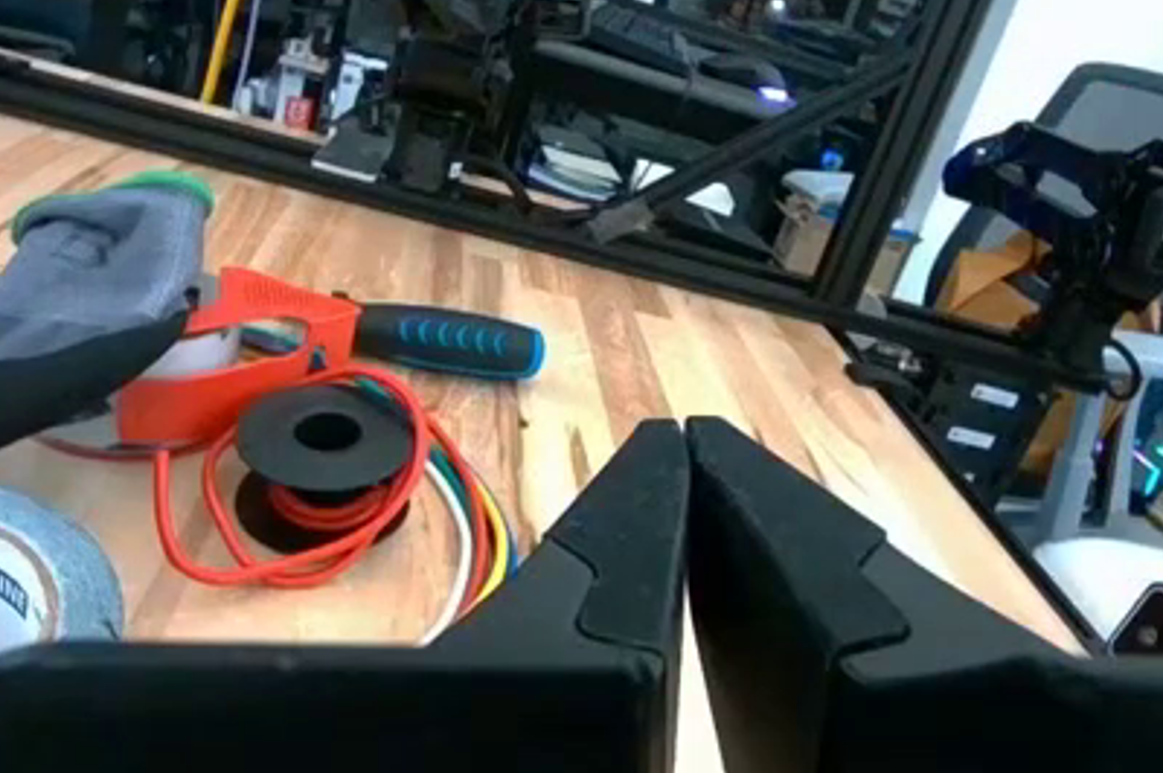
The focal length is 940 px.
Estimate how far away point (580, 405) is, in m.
0.536
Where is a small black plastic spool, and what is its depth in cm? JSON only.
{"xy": [321, 434], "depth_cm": 37.5}
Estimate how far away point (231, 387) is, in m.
0.373
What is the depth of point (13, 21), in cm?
270.5
